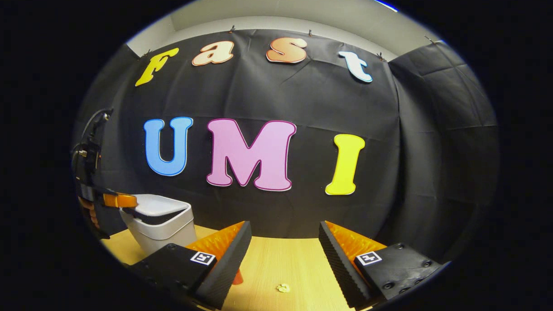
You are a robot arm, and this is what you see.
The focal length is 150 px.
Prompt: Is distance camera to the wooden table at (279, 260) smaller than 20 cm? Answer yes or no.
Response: no

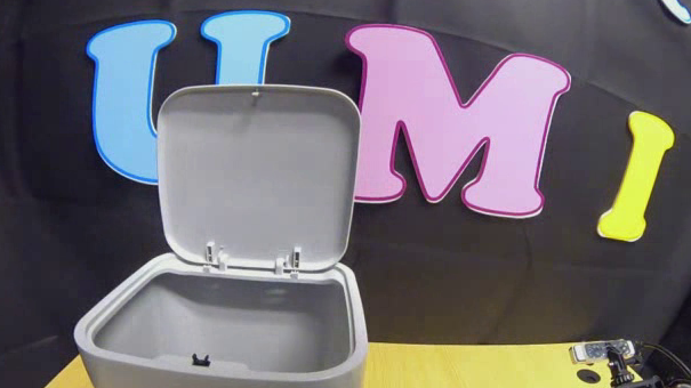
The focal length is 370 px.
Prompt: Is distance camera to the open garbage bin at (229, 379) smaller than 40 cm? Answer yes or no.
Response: yes

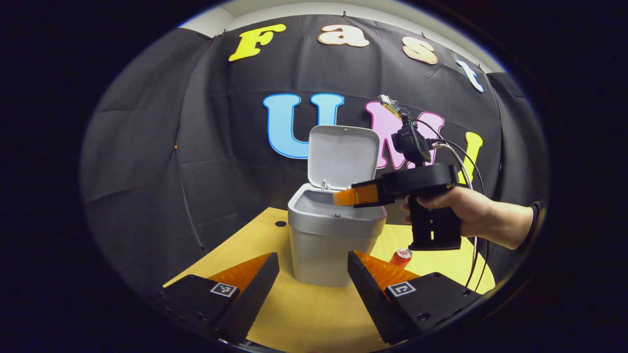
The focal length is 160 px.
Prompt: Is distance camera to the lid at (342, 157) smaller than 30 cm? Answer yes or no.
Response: no

